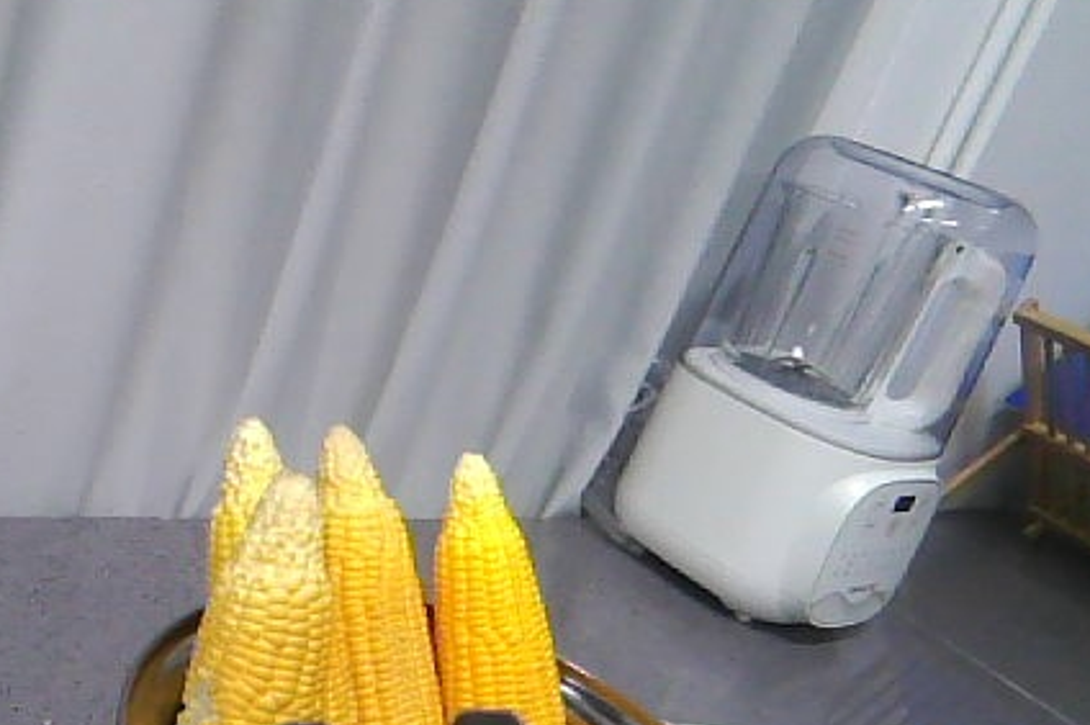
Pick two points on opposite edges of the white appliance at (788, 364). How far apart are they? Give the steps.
Real span ≈ 21.3 cm
Edges: (700, 322), (945, 441)
Span in the image = sqrt((945 - 700)^2 + (441 - 322)^2) = 272 px
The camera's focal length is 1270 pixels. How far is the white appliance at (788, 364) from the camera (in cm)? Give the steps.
Distance = focal length * real span / span in the image = 1270 * 21.3 / 272 = 99.5 cm
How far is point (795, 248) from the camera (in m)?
1.02
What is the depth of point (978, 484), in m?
1.49
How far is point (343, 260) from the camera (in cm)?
86.4
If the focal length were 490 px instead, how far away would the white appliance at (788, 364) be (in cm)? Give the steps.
Distance = focal length * real span / span in the image = 490 * 21.3 / 272 = 38.4 cm
